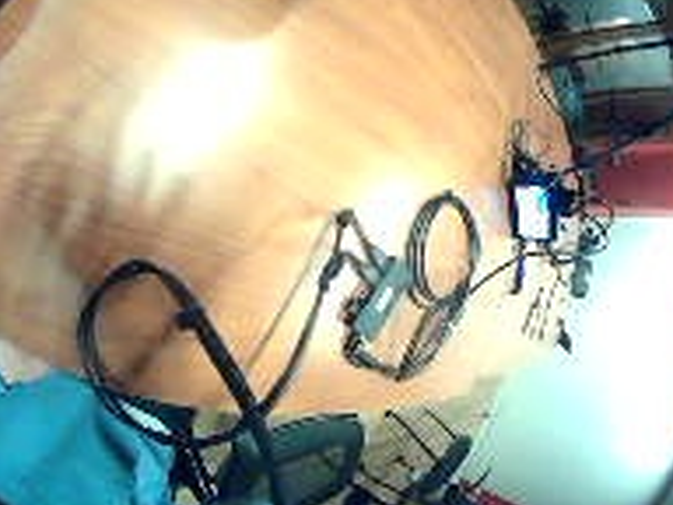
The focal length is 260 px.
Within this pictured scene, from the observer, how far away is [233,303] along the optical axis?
8.12 inches

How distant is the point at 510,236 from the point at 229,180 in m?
0.533

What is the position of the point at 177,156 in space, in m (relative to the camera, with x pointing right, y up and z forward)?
(-0.117, 0.067, 0.165)

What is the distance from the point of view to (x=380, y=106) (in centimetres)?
26.0

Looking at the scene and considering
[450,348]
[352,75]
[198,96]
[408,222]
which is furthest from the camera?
[450,348]

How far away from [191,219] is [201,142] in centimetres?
5.9

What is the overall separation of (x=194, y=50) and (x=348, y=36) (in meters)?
0.164

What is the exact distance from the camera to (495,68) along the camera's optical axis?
0.404 m

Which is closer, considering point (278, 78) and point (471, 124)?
point (278, 78)

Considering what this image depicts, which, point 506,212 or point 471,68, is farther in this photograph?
point 506,212

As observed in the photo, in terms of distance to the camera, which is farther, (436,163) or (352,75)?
(436,163)

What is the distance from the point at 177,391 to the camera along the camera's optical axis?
0.190 meters

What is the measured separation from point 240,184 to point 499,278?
1.684 feet

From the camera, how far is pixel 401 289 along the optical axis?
0.292 metres

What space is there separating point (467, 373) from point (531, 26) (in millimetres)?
3178

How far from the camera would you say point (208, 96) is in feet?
0.554

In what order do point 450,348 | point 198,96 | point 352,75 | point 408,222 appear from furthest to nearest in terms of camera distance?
1. point 450,348
2. point 408,222
3. point 352,75
4. point 198,96

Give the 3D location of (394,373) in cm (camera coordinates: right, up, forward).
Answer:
(7.4, -16.0, 33.1)

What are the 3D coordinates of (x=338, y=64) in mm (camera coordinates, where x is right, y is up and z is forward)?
(2, 188, 225)

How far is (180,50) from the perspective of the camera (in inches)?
5.82

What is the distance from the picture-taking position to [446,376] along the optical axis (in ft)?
1.420

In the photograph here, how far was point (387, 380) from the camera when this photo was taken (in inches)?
13.25

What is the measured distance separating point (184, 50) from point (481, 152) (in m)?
0.437
